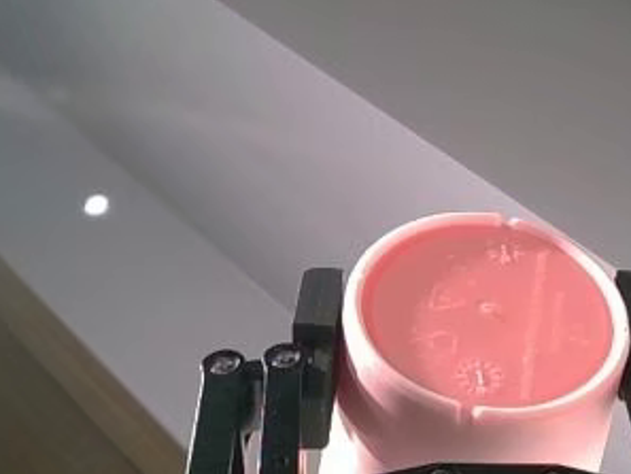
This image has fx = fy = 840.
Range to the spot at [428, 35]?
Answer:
81.9 centimetres
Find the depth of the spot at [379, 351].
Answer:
15.2 centimetres
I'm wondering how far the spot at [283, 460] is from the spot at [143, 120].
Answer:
112.4 centimetres
